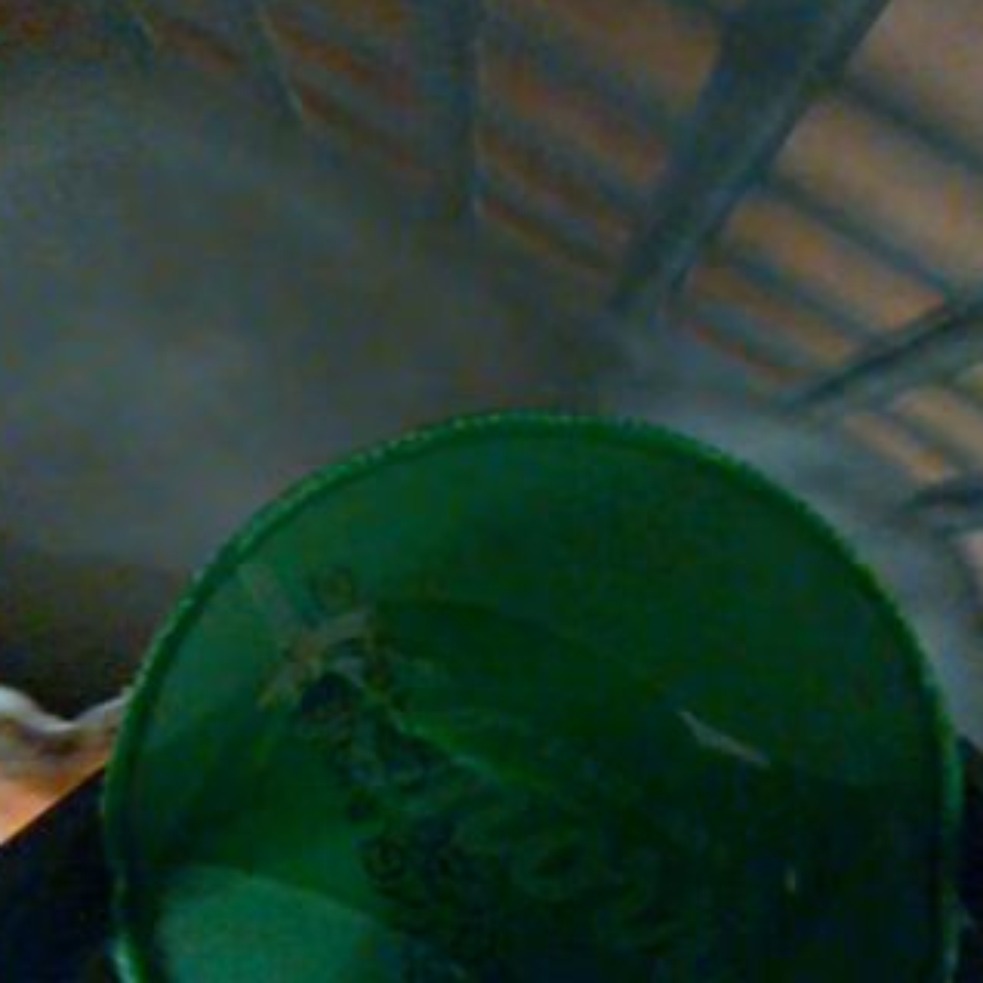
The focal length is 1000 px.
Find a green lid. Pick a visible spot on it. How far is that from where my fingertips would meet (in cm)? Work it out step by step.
Where the fingertips would meet: at (543, 785), depth ≈ 9.5 cm
Green lid: at (537, 738), depth ≈ 7.6 cm
Ahead = object depth − fingertip depth = 7.6 − 9.5 = -1.9 cm
Right of the fingertips ≈ 0.0 cm
Down from the fingertips ≈ -1.1 cm
Total distance = √(ahead² + right² + down²) = √((-1.9)² + 0.0² + (-1.1)²) = 2.2 cm
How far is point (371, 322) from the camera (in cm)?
18.4
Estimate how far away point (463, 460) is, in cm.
7.5
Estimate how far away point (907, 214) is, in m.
0.10
